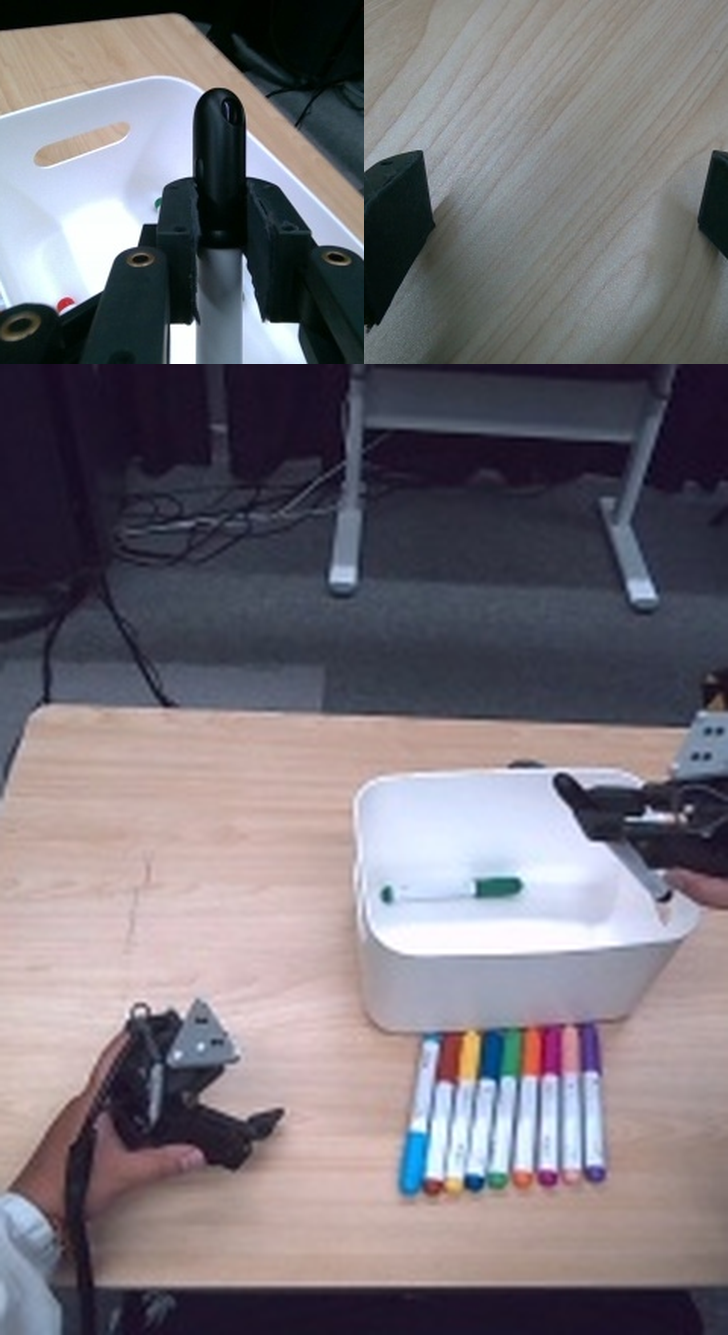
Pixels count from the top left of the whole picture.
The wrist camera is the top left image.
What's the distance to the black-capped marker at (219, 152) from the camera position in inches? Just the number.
4
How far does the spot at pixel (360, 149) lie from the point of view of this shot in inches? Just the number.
62
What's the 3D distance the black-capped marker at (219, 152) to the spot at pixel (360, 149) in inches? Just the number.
67
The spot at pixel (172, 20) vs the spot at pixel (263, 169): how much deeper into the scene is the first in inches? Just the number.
15
